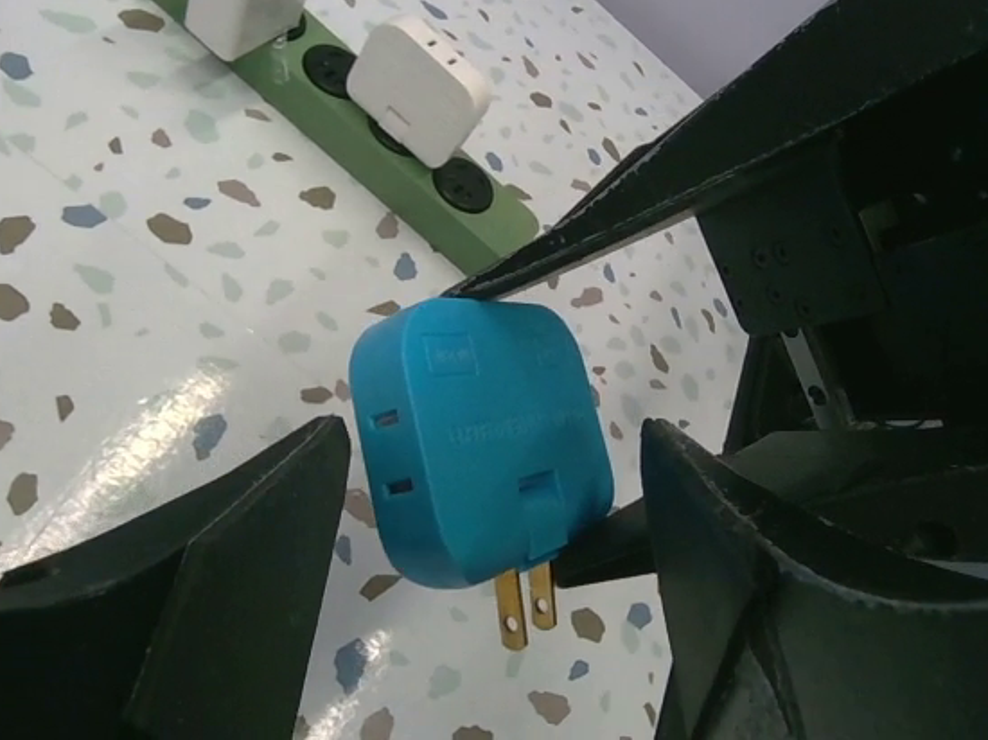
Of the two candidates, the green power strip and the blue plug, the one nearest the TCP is the blue plug.
